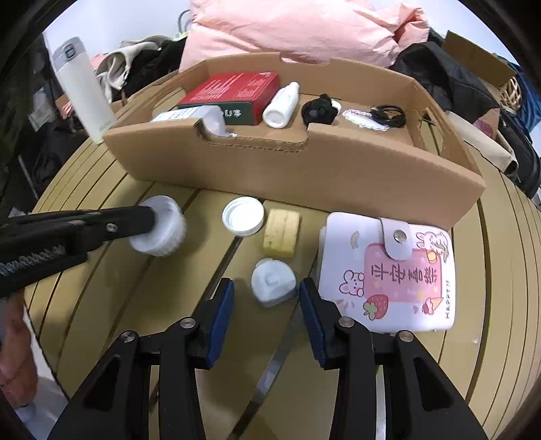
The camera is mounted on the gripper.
**Does this frame include the cardboard box?**
Yes.

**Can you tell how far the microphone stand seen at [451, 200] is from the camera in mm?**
I can't find the microphone stand in this picture.

**Depth estimate for the white bottle seen at [282, 105], please. Use mm.**
190 mm.

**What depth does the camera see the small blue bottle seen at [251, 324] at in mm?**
I can't see the small blue bottle here.

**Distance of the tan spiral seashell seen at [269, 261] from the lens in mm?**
I don't see any tan spiral seashell in this image.

**Does the surface at [101, 130] fall at a range of less than 200 mm from the camera?**
No.

